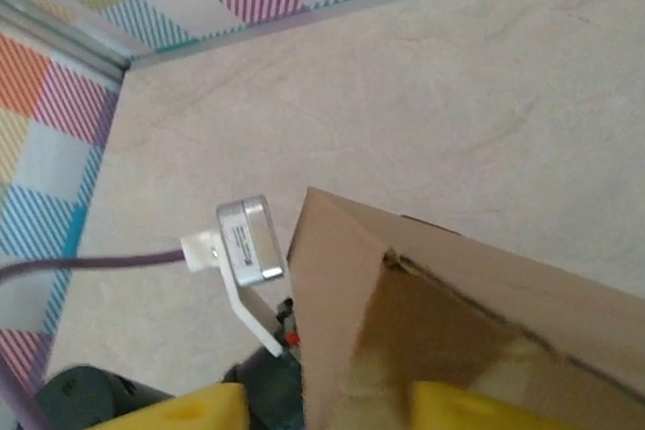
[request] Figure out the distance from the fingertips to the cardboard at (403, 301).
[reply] 2.4cm
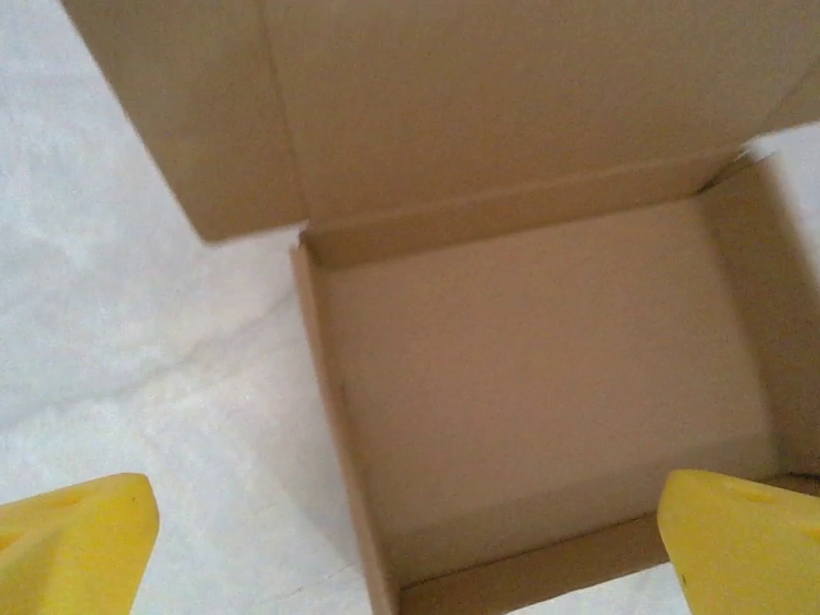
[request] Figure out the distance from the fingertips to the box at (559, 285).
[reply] 16.6cm
